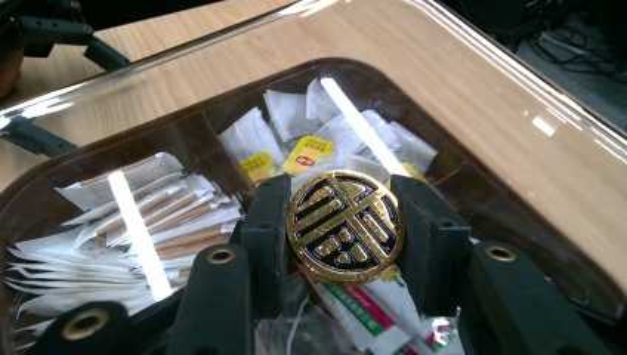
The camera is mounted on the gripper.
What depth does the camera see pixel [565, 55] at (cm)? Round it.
Pixel [565, 55] has a depth from the camera of 147 centimeters.
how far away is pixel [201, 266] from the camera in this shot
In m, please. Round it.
The z-distance from the camera to pixel [201, 266] is 0.06 meters.
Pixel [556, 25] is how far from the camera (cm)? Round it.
From the lens, pixel [556, 25] is about 154 centimeters away.
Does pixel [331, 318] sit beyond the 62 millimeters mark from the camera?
Yep
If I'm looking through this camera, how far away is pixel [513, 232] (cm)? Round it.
The estimated depth of pixel [513, 232] from the camera is 20 centimeters.
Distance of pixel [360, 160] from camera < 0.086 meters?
Nope
